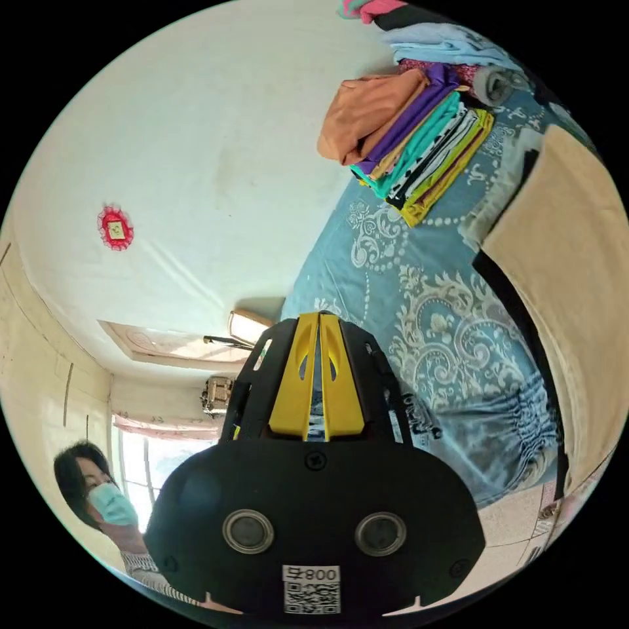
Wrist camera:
The camera sees the spot at pixel x=396, y=232 at a depth of 15.9 inches.
Seen from the camera, the spot at pixel x=157, y=280 lies at a depth of 34.3 inches.
The spot at pixel x=162, y=369 sits 84.3 inches from the camera.
The spot at pixel x=472, y=406 has a depth from the camera of 8.3 inches.
From the camera, the spot at pixel x=314, y=238 is more distant than the spot at pixel x=443, y=301 by 21.8 inches.
The camera sees the spot at pixel x=197, y=385 at a depth of 109.3 inches.
